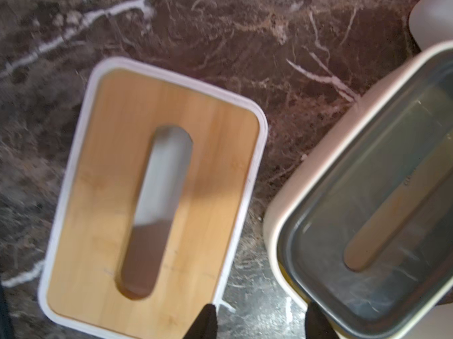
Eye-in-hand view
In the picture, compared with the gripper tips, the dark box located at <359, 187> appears higher.
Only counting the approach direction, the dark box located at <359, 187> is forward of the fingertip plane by 0.071 metres.
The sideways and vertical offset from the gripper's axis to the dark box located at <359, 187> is 0.067 metres right and 0.021 metres up.
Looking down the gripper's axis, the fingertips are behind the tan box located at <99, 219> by 0.070 metres.
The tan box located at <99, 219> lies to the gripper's left.
